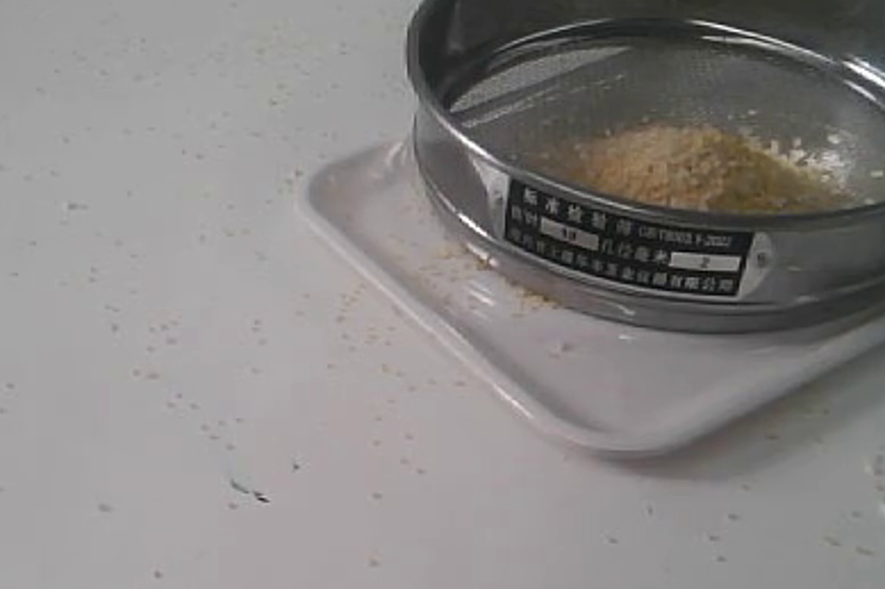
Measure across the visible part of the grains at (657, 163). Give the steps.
Actual size ≈ 9.9 cm
Edge pixels: (545, 153), (826, 179)
Size in pixels = sqrt((826 - 545)^2 + (179 - 153)^2) = 282 px
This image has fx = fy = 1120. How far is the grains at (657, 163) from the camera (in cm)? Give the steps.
Distance from the camera = focal length * actual size / size in pixels = 1120 * 9.9 / 282 = 39.3 cm
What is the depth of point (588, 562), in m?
0.295
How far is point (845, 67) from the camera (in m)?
0.442
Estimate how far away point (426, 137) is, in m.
0.385
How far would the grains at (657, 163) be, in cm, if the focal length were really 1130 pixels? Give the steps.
Distance from the camera = focal length * actual size / size in pixels = 1130 * 9.9 / 282 = 39.7 cm
